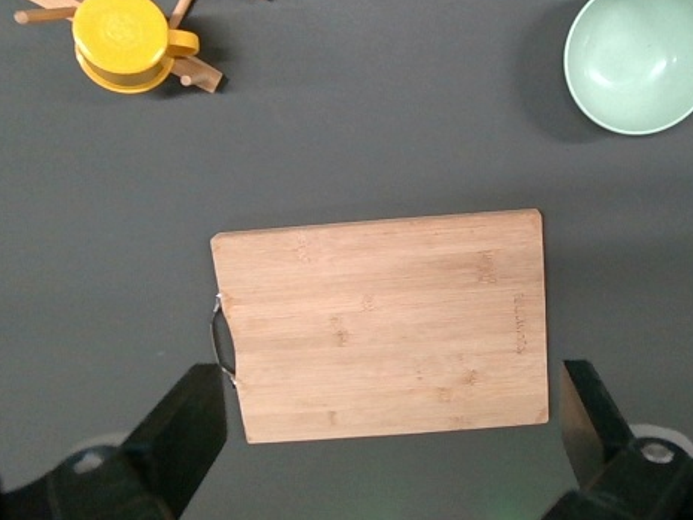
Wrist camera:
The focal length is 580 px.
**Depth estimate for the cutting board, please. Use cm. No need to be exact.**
roughly 59 centimeters

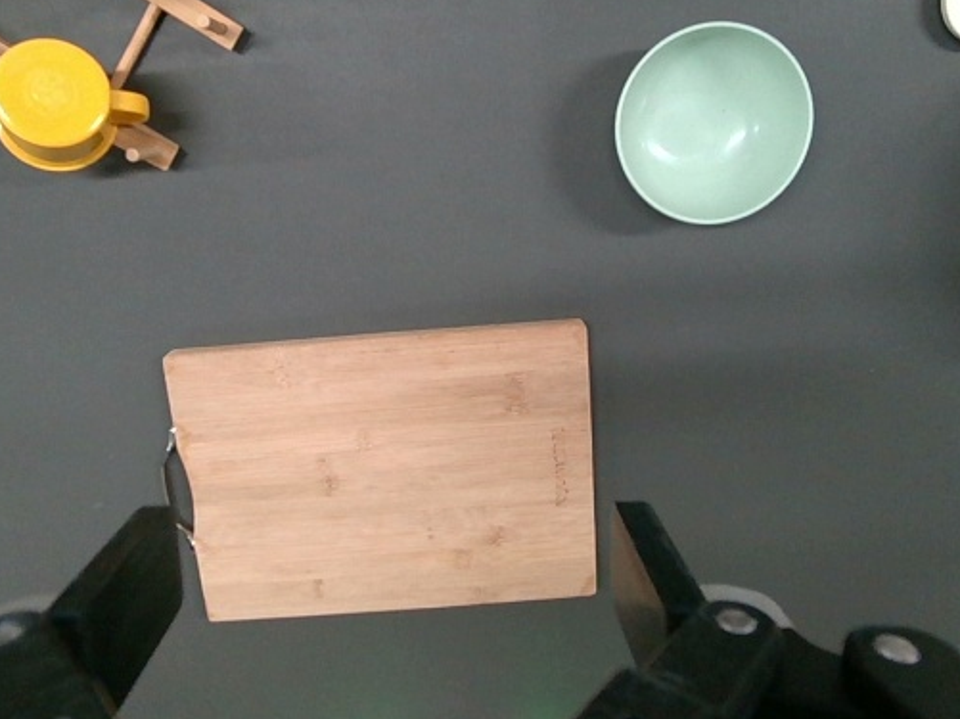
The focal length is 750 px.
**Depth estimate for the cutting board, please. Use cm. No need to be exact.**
roughly 60 centimeters

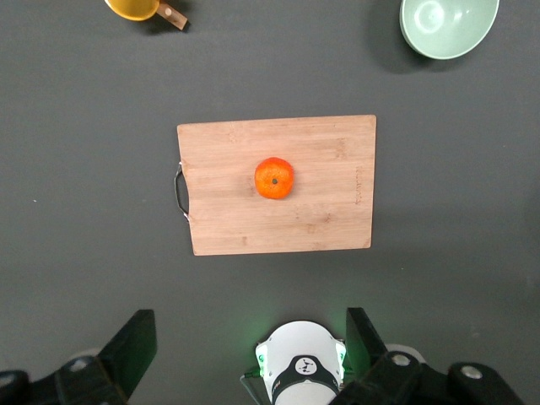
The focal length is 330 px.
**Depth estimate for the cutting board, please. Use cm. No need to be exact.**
roughly 58 centimeters

